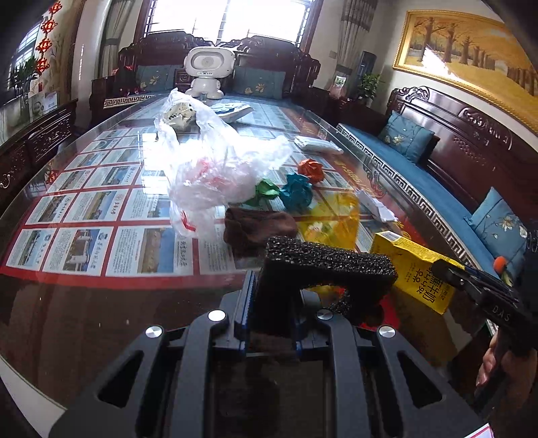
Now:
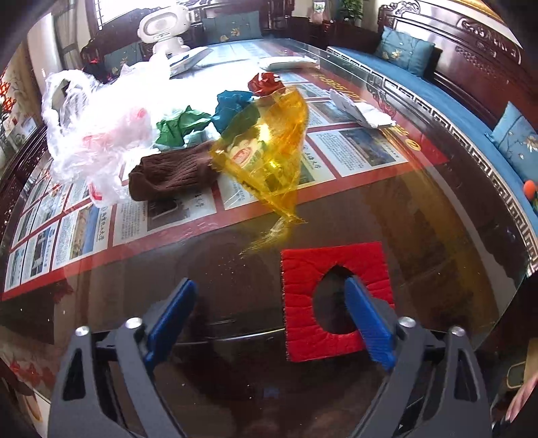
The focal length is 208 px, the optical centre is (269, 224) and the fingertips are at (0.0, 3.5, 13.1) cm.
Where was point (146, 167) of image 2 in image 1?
[238, 218]
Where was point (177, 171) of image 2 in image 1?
[261, 229]
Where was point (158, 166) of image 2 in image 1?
[246, 220]
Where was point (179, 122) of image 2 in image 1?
[259, 187]
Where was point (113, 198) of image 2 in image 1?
[207, 233]
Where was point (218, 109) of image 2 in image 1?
[289, 188]
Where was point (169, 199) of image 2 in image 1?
[253, 249]
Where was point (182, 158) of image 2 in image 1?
[262, 219]
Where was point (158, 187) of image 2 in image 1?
[252, 239]
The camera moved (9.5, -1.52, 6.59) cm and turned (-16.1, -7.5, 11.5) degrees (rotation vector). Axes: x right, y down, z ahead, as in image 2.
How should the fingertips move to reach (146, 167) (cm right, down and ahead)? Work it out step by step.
In image 1: (238, 218)
Lens distortion: too large to triangulate
Depth by eye ≈ 15.1 cm
Right of the camera ≈ -10.7 cm
Down from the camera ≈ -4.9 cm
From the fingertips = (right, down, depth) - fingertips = (-10.7, -4.9, 15.1) - (0.0, 3.5, 13.1) = (-10.7, -8.4, 2.0) cm
Would closing now pinch that exact spot? no
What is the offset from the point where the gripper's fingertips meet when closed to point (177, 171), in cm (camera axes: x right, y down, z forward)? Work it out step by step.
In image 1: (261, 229)
Lens distortion: too large to triangulate
Depth by eye ≈ 16.1 cm
Right of the camera ≈ -7.9 cm
Down from the camera ≈ -4.6 cm
From the fingertips = (right, down, depth) - fingertips = (-7.9, -4.6, 16.1) - (0.0, 3.5, 13.1) = (-7.9, -8.1, 3.0) cm
Would closing now pinch that exact spot? no
